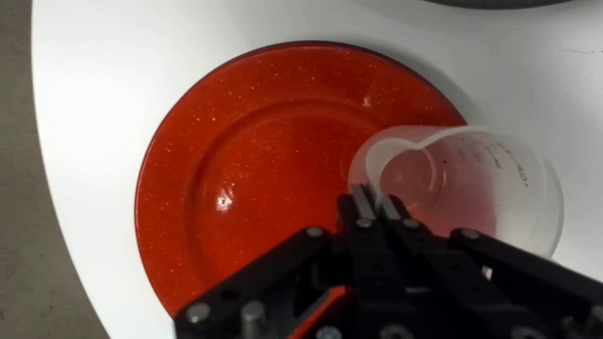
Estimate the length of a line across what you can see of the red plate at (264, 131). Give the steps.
True size: about 22.4 cm
Edge pixels: (136, 223), (416, 74)
Apparent size = sqrt((416 - 136)^2 + (223 - 74)^2) = 317 px
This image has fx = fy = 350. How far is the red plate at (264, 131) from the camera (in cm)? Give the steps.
Distance = focal length * true size / apparent size = 350 * 22.4 / 317 = 24.7 cm
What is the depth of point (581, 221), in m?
0.261
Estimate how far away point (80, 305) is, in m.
1.244
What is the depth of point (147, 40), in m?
0.263
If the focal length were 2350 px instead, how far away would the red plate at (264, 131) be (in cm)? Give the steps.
Distance = focal length * true size / apparent size = 2350 * 22.4 / 317 = 166.1 cm
